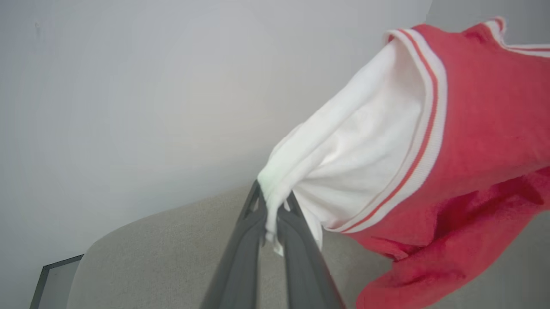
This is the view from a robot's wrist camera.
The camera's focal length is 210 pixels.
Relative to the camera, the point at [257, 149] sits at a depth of 60.3 cm.
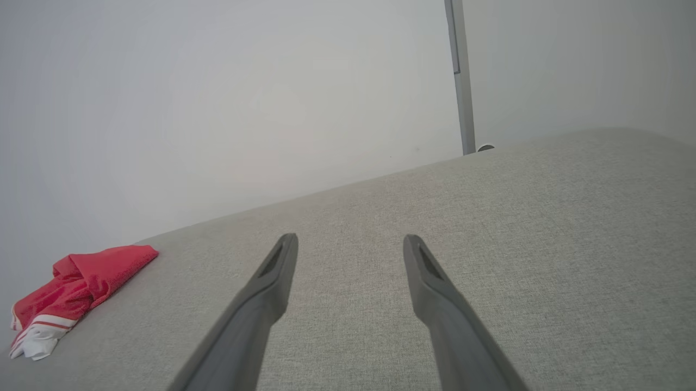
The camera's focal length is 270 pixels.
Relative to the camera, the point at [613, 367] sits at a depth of 14.8 cm.
